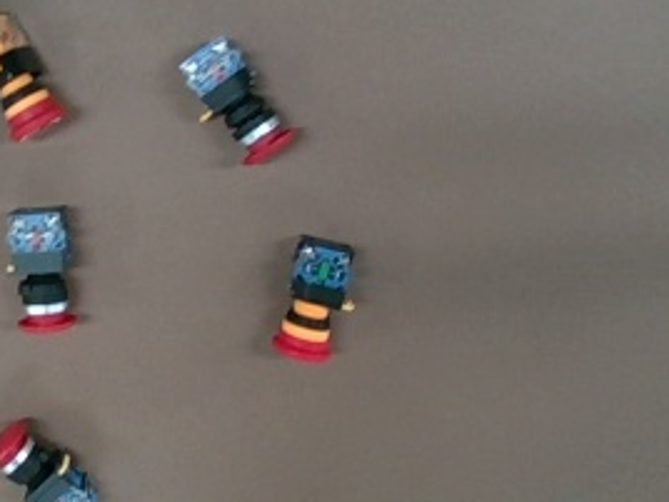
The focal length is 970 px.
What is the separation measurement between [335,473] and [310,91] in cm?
25.9

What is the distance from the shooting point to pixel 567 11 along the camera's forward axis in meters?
0.623

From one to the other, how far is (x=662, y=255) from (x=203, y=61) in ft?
1.064

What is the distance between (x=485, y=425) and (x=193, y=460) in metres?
0.198

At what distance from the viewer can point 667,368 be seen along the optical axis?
0.685 metres

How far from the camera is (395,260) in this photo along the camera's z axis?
0.645 m

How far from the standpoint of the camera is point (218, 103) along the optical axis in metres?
0.586

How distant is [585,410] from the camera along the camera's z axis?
685 mm

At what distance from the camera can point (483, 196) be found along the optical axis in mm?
643

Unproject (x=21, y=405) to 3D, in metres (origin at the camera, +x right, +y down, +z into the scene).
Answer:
(-0.211, 0.105, 0.636)

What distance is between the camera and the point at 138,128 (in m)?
0.605

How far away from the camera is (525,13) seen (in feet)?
2.034

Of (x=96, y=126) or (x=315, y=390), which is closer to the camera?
(x=96, y=126)

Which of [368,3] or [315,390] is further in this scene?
[315,390]

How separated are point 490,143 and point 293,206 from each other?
0.131 m

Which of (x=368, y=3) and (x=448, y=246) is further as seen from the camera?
(x=448, y=246)

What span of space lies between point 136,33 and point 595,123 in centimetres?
29.7

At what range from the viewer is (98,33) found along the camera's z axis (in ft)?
1.929

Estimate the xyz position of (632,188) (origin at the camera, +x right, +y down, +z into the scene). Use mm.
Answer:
(188, -41, 654)

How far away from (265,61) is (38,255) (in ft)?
0.620

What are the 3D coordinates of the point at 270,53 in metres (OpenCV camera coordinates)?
(-0.041, -0.124, 0.605)
